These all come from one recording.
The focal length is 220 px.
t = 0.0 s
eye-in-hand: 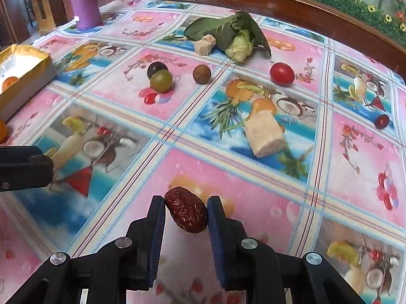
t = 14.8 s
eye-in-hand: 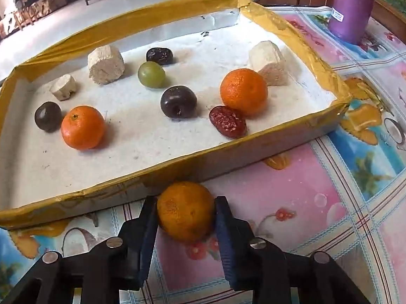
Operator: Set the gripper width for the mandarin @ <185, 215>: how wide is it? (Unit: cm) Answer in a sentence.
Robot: I'd estimate 2.9 centimeters.
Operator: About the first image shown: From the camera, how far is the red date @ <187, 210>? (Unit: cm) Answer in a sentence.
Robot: The depth is 11.5 centimeters.
